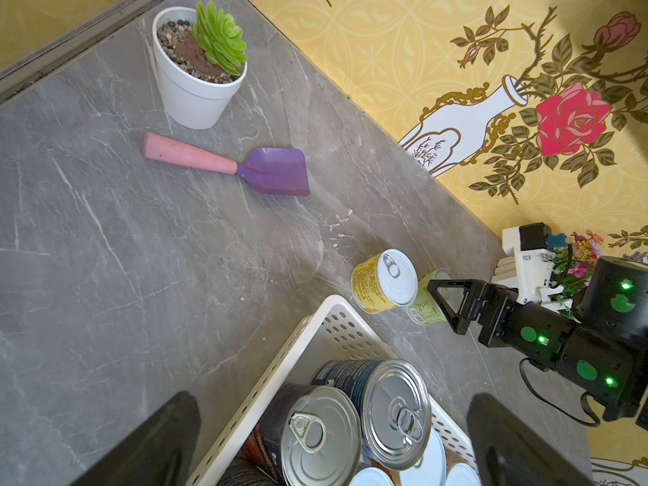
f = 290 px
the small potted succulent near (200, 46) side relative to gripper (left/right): left
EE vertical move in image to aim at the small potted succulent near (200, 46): up
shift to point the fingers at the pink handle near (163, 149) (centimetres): left: 17.7, up: 3.8
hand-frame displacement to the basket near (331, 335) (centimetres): right: 0.3, down: 16.5, forward: 20.9
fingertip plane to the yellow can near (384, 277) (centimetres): 25.8
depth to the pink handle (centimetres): 30.5
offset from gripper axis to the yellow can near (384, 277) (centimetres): right: 7.5, down: 11.6
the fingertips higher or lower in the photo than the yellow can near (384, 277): lower
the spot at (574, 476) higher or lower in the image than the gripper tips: lower
